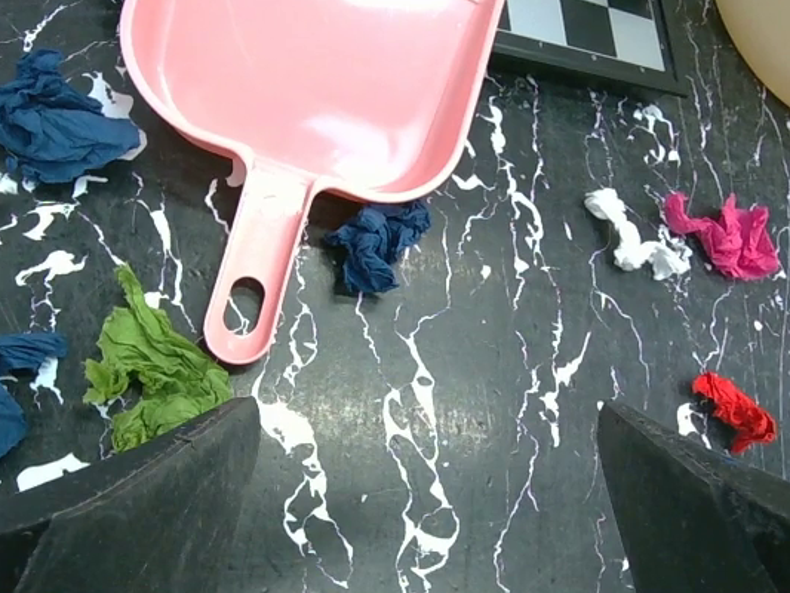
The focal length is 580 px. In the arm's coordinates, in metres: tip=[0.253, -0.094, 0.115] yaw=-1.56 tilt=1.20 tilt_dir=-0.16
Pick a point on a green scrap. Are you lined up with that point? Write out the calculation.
Green scrap: pixel (153, 366)
Spot straight below the gripper: (331, 453)
Gap right in the image ≈ -0.070 m
Gap up in the image ≈ 0.027 m
Image right, in the arm's axes = (cos(yaw), sin(yaw)) = (cos(-1.56), sin(-1.56)) = (0.011, -1.000)
Image up, in the arm's axes = (-sin(yaw), cos(yaw)) = (1.000, 0.011)
Move = gap right · image right + gap up · image up = -0.070 · (0.011, -1.000) + 0.027 · (1.000, 0.011) = (0.026, 0.070) m
Goal = tip + move = (0.253, -0.094) + (0.026, 0.070) = (0.279, -0.024) m
Distance to move = √(0.026² + 0.070²) = 0.075 m
Lined up (within 0.02 m)? 0.075 ≥ 0.02, so no
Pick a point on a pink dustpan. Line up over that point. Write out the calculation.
Pink dustpan: pixel (328, 73)
Spot straight below the gripper: (331, 453)
Gap right in the image ≈ -0.018 m
Gap up in the image ≈ 0.155 m
Image right, in the arm's axes = (cos(yaw), sin(yaw)) = (cos(-1.56), sin(-1.56)) = (0.011, -1.000)
Image up, in the arm's axes = (-sin(yaw), cos(yaw)) = (1.000, 0.011)
Move = gap right · image right + gap up · image up = -0.018 · (0.011, -1.000) + 0.155 · (1.000, 0.011) = (0.155, 0.020) m
Goal = tip + move = (0.253, -0.094) + (0.155, 0.020) = (0.408, -0.074) m
Distance to move = √(0.155² + 0.020²) = 0.156 m
Lined up before moving (within 0.02 m)? 0.156 ≥ 0.02, so no
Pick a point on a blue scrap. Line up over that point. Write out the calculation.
Blue scrap: pixel (39, 110)
Spot straight below the gripper: (331, 453)
Gap right in the image ≈ -0.121 m
Gap up in the image ≈ 0.116 m
Image right, in the arm's axes = (cos(yaw), sin(yaw)) = (cos(-1.56), sin(-1.56)) = (0.011, -1.000)
Image up, in the arm's axes = (-sin(yaw), cos(yaw)) = (1.000, 0.011)
Move = gap right · image right + gap up · image up = -0.121 · (0.011, -1.000) + 0.116 · (1.000, 0.011) = (0.115, 0.122) m
Goal = tip + move = (0.253, -0.094) + (0.115, 0.122) = (0.368, 0.028) m
Distance to move = √(0.115² + 0.122²) = 0.168 m
Lined up before moving (within 0.02 m)? 0.168 ≥ 0.02, so no
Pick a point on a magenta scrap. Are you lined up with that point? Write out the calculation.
Magenta scrap: pixel (728, 233)
Spot straight below the gripper: (331, 453)
Gap right in the image ≈ 0.222 m
Gap up in the image ≈ 0.136 m
Image right, in the arm's axes = (cos(yaw), sin(yaw)) = (cos(-1.56), sin(-1.56)) = (0.011, -1.000)
Image up, in the arm's axes = (-sin(yaw), cos(yaw)) = (1.000, 0.011)
Move = gap right · image right + gap up · image up = 0.222 · (0.011, -1.000) + 0.136 · (1.000, 0.011) = (0.138, -0.221) m
Goal = tip + move = (0.253, -0.094) + (0.138, -0.221) = (0.391, -0.315) m
Distance to move = √(0.138² + (-0.221)²) = 0.261 m
Lined up (within 0.02 m)? 0.261 ≥ 0.02, so no
